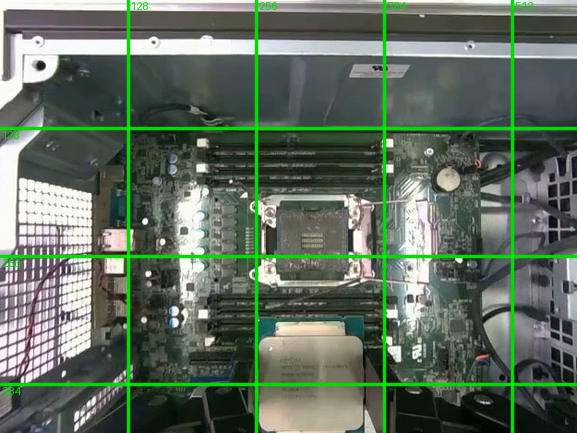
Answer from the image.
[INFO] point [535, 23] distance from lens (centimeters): 16.1
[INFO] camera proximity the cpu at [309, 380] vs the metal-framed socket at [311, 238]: cpu
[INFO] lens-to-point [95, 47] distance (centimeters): 15.8
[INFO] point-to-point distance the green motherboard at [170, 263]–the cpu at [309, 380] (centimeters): 19.5
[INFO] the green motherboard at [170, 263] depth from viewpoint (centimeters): 30.3
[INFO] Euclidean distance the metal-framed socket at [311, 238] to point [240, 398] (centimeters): 20.6
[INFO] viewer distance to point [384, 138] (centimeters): 30.8
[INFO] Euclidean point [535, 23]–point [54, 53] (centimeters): 21.2
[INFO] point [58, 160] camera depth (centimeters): 20.9
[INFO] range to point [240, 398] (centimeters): 10.1
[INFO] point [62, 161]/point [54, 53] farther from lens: point [62, 161]
